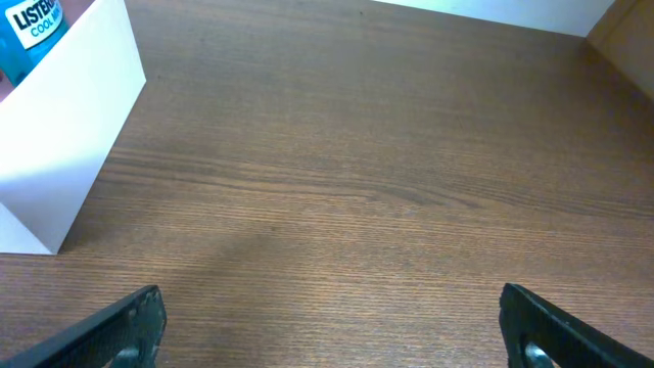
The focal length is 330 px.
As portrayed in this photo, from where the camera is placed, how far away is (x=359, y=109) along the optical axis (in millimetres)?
355

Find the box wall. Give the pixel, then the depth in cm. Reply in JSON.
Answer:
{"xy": [71, 133], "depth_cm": 21.0}

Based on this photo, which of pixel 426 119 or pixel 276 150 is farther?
pixel 426 119

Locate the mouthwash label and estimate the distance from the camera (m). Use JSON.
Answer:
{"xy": [30, 25], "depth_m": 0.210}

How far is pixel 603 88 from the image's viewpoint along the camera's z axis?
1.600ft

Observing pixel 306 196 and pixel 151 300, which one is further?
pixel 306 196

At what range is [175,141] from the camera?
0.28m

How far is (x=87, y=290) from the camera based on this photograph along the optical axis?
0.650 ft

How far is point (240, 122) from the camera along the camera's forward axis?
313 millimetres

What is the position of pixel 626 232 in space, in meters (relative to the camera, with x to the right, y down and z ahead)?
(0.281, 0.046, 0.304)

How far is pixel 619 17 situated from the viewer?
0.55m

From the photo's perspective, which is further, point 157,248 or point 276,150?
point 276,150

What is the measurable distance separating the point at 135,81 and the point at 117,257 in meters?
0.17

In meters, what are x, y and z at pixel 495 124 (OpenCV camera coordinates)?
(0.197, -0.067, 0.380)

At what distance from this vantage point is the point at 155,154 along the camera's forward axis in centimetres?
27.2

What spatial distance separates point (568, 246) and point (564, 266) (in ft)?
0.08

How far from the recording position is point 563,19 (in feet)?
1.93

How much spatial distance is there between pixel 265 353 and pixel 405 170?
19.4cm

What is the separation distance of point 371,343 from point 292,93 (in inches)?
10.00
